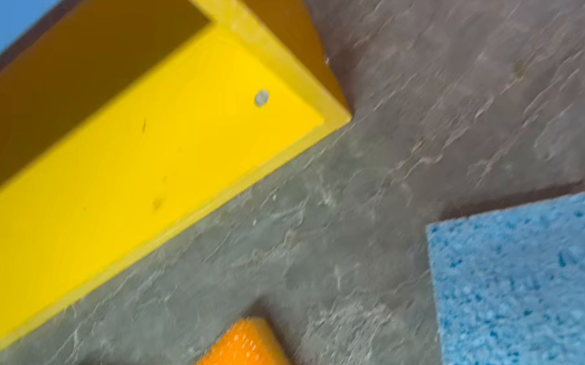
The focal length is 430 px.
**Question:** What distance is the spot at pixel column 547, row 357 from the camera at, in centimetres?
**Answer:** 15.5 cm

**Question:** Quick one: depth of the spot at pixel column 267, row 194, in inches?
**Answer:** 10.5 in

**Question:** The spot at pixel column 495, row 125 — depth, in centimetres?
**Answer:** 20.3 cm

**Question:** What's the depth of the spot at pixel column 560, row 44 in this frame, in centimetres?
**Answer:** 19.5 cm

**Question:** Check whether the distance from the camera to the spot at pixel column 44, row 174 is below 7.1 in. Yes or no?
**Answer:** No

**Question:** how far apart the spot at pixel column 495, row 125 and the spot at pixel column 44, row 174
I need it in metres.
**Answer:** 0.307 m

